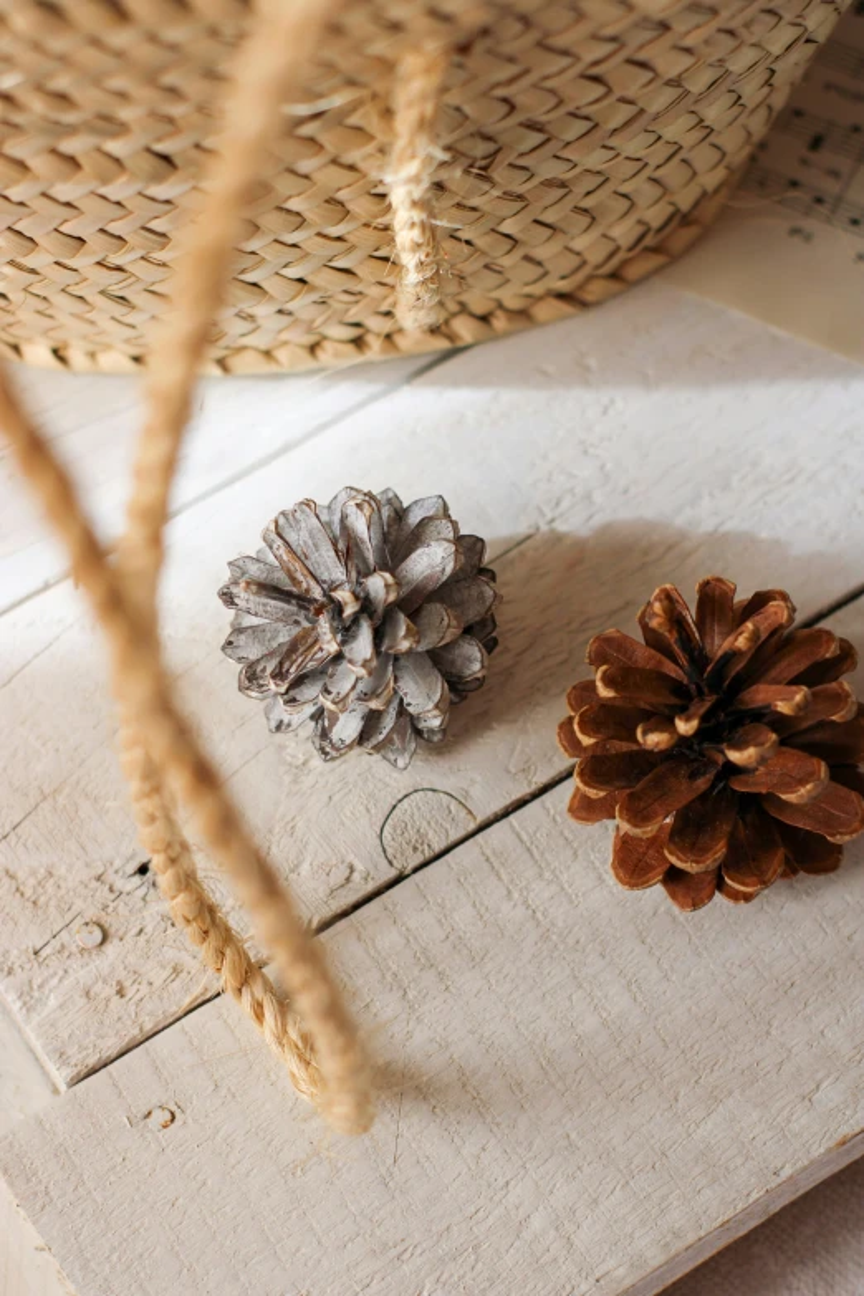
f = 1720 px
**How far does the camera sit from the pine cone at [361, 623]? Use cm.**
about 31.6 centimeters

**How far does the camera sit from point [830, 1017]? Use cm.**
about 32.3 centimeters

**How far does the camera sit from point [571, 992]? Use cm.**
about 32.8 centimeters

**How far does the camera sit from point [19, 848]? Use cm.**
about 34.7 centimeters

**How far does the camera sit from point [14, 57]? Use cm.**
about 27.4 centimeters

